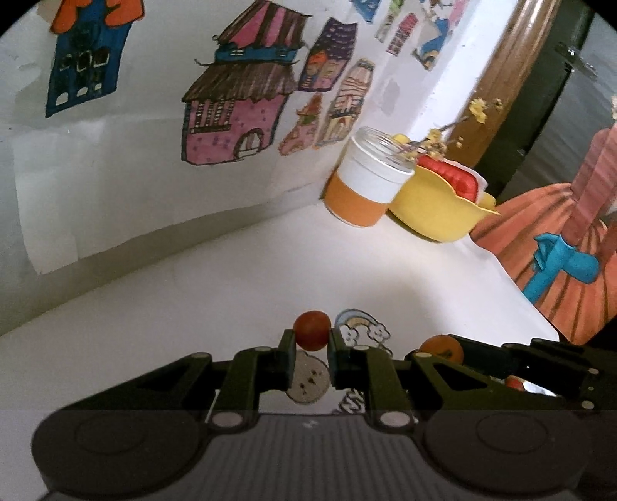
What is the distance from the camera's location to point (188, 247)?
0.216 meters

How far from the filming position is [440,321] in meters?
0.284

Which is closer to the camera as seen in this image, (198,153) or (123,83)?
(123,83)

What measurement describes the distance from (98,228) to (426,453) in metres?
0.166

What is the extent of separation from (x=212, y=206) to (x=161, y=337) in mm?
98

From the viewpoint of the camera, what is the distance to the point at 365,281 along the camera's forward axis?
28.1 centimetres

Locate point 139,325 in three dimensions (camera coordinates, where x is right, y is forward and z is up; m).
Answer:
(-0.107, 0.153, -0.036)

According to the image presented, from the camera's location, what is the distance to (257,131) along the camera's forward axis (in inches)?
7.08

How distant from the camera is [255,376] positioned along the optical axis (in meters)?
0.089

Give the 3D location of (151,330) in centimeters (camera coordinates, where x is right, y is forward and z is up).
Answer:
(-9.9, 15.6, -3.9)

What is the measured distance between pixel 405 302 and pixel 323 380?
0.140 meters

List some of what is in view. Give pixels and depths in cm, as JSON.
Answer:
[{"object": "white table", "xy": [239, 278], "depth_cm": 21.8}, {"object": "yellow bowl", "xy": [436, 212], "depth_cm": 35.5}, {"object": "rainbow sticker", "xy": [361, 328], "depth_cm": 23.2}, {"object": "orange fruit", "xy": [444, 347], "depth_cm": 15.4}, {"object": "small red fruit", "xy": [312, 330], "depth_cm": 15.7}, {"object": "jar", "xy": [366, 185], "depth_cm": 30.9}]

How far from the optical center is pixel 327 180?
0.351 metres

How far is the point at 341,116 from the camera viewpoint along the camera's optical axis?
0.845 feet

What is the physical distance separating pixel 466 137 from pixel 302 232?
40.5 centimetres

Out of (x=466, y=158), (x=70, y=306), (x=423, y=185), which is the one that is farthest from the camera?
(x=466, y=158)

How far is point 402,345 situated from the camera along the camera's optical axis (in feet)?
0.777

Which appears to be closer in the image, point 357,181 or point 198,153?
point 198,153
